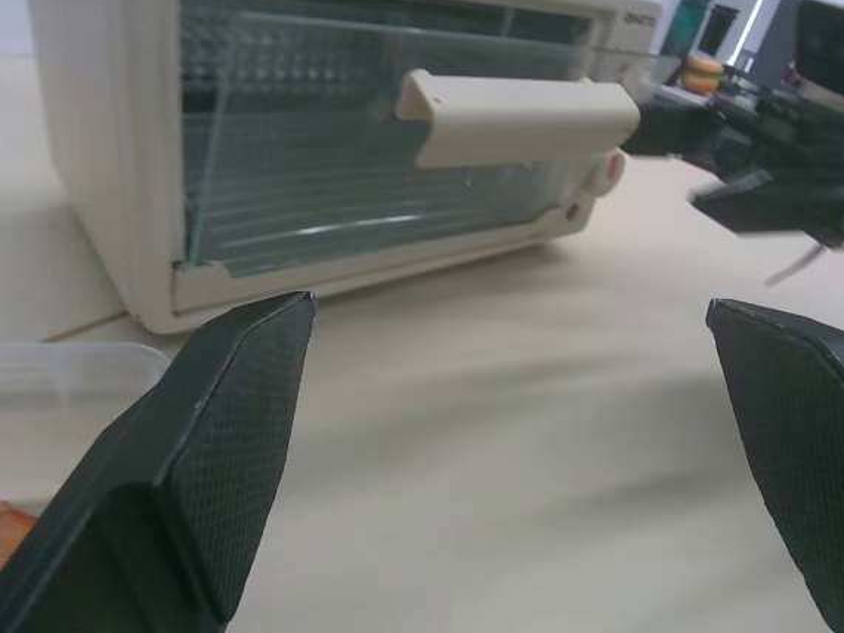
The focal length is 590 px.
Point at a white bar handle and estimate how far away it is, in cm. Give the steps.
Position in the image: (488, 122)
Opposite edges: (514, 163), (519, 80)
Span in pixels = sqrt((519 - 514)**2 + (163 - 80)**2) = 83 px
True span ~ 3.6 cm
Distance from the camera = focal length * true span / span in pixels = 590 * 3.6 / 83 = 25.6 cm
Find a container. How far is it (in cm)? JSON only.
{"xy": [64, 392], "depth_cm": 22.7}
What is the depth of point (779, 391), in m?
0.080
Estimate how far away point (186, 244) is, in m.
0.243
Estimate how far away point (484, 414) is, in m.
0.274
